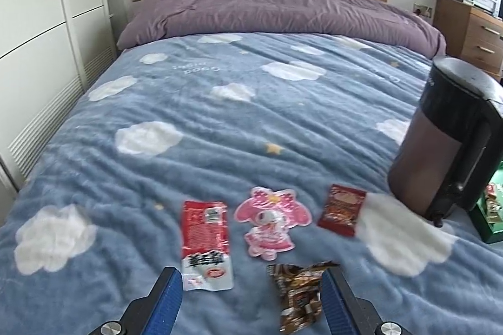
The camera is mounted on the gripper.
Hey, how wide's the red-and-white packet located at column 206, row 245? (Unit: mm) Approximately 64 millimetres
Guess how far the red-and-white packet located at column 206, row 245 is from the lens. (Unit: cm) Approximately 37.5 centimetres
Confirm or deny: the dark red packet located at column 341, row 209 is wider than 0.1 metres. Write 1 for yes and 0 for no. 0
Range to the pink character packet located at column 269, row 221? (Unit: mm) Approximately 391 millimetres
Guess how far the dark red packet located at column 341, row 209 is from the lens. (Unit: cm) Approximately 40.5 centimetres
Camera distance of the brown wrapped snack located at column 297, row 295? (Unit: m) Approximately 0.308 metres
